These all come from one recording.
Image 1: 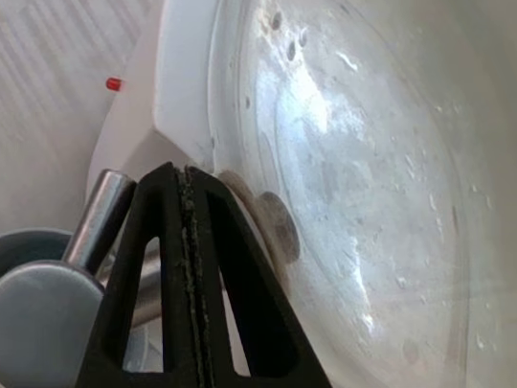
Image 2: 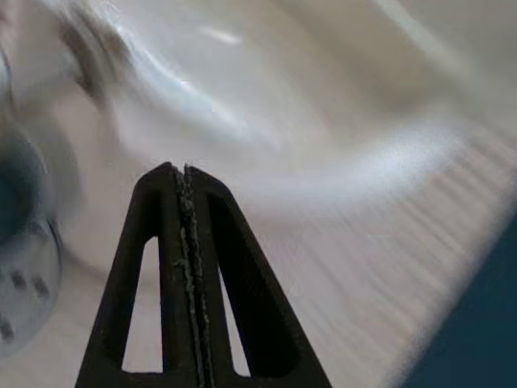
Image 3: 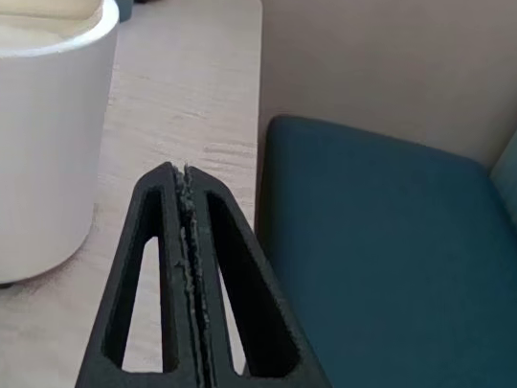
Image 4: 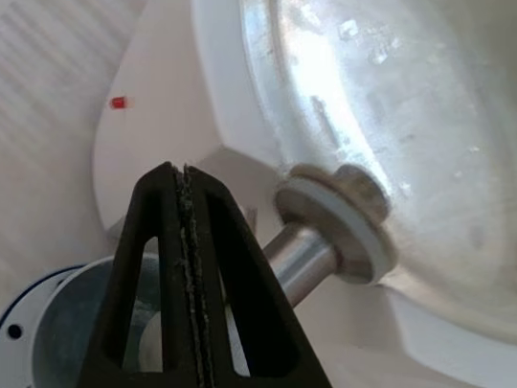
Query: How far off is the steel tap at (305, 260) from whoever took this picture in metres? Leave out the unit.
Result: 0.152
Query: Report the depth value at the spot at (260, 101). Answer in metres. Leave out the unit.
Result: 0.159
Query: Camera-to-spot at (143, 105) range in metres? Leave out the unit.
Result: 0.224
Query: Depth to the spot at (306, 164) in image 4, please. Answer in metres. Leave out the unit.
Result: 0.159
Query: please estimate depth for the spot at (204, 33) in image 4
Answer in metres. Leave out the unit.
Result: 0.158
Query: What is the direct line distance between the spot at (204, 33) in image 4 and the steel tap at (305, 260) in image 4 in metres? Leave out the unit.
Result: 0.061
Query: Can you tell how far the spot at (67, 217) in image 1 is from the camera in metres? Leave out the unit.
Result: 0.364
